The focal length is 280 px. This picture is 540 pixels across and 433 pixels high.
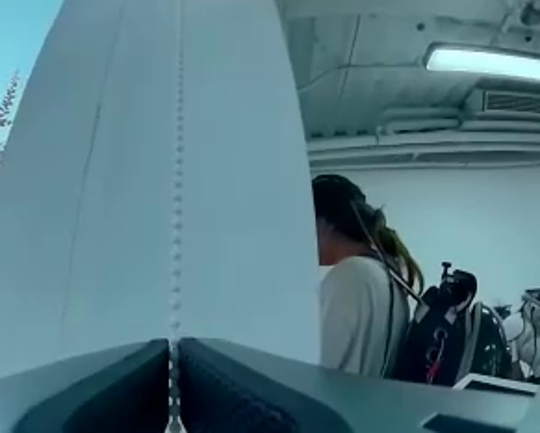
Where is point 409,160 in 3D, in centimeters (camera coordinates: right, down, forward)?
(134.3, -50.5, 272.9)

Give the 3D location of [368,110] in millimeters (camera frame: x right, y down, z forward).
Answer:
(901, -906, 2491)

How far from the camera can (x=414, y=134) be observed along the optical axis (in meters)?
2.401

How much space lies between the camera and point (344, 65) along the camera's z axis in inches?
75.65

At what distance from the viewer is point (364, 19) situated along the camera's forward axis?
1595 mm

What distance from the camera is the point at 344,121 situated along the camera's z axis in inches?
103.76

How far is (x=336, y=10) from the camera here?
1.367m

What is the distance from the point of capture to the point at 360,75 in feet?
6.777

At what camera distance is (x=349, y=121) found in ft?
8.640

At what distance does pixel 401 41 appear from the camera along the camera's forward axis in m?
1.766

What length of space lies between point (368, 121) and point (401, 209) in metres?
0.844

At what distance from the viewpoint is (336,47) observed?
1.802 meters

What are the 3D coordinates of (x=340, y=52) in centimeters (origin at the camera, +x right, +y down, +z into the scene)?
(54.2, -109.5, 184.6)
